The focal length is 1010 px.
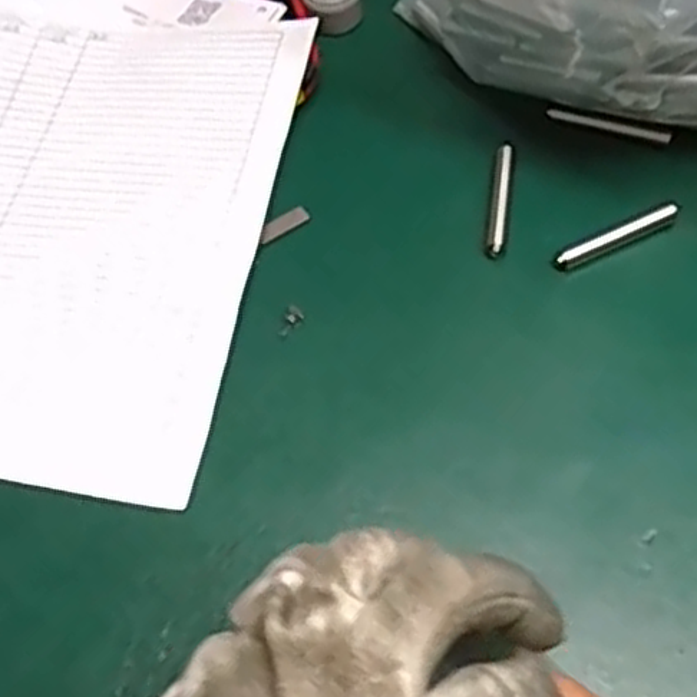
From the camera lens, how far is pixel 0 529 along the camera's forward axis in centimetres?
33.6

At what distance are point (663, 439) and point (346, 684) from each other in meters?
0.15

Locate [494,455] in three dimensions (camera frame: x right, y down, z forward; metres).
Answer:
(0.048, 0.035, 0.329)

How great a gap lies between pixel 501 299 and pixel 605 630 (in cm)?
12.0

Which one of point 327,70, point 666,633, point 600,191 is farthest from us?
point 327,70

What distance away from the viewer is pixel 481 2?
360 mm

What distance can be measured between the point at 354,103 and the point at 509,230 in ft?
0.30

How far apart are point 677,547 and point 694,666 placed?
0.116 ft

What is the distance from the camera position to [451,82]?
413 mm

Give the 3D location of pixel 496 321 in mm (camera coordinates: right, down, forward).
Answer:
(53, -9, 356)

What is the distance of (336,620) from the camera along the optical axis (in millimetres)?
247

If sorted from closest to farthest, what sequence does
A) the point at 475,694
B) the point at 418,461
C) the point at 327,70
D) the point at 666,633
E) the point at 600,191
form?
the point at 475,694 < the point at 666,633 < the point at 418,461 < the point at 600,191 < the point at 327,70

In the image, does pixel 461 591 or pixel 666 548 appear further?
pixel 666 548

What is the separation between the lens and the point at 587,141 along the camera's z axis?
1.272ft

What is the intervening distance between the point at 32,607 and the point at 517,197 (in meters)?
0.22

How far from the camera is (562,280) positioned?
36.1cm

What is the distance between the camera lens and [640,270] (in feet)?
1.18

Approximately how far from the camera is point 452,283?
1.195ft

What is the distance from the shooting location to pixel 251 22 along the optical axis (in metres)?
0.42

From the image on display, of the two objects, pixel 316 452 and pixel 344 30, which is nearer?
pixel 316 452

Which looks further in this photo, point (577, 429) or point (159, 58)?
point (159, 58)

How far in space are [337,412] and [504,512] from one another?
6.4cm

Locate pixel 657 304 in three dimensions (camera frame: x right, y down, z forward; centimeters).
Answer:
(10.9, -1.5, 35.3)
